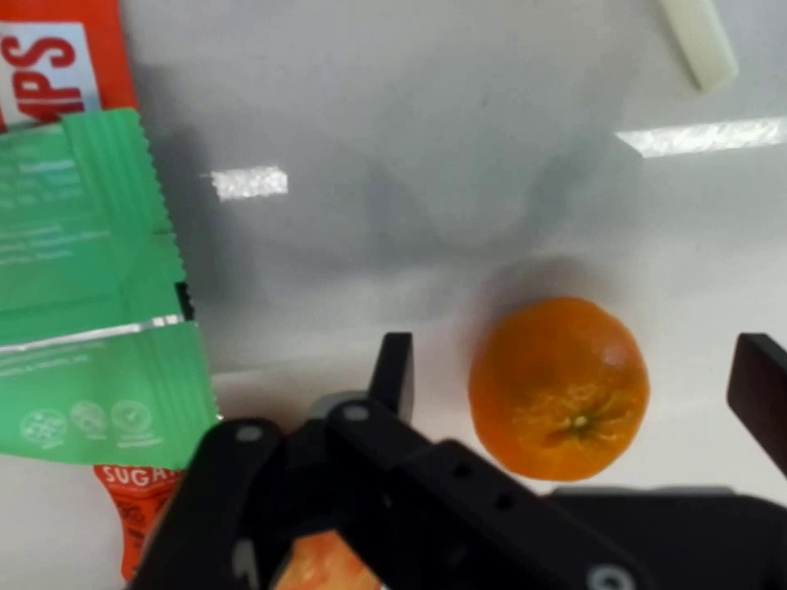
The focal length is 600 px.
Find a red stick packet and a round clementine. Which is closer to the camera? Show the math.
Red stick packet: at (49, 43), depth ≈ 12.5 cm
Round clementine: at (560, 383), depth ≈ 15.9 cm
Compare the depths: 12.5 < 15.9
Closer: red stick packet
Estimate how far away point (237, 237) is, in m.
0.164
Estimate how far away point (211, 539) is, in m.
0.084
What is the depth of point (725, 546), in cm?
8.6
